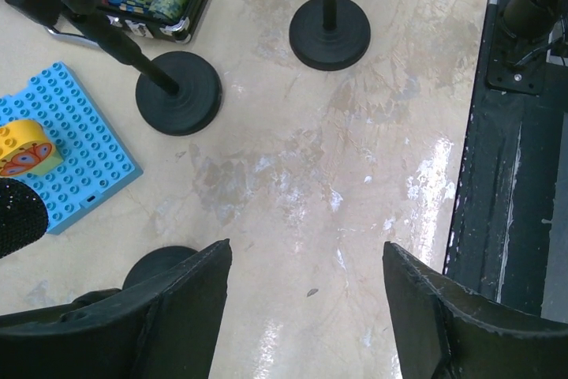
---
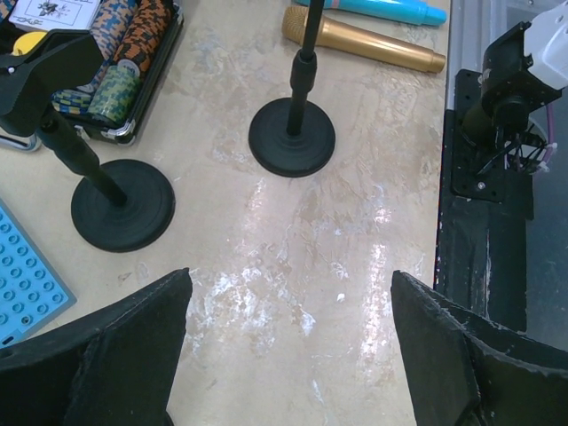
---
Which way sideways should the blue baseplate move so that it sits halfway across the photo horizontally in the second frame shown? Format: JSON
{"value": "right"}
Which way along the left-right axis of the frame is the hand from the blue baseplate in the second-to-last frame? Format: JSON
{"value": "right"}
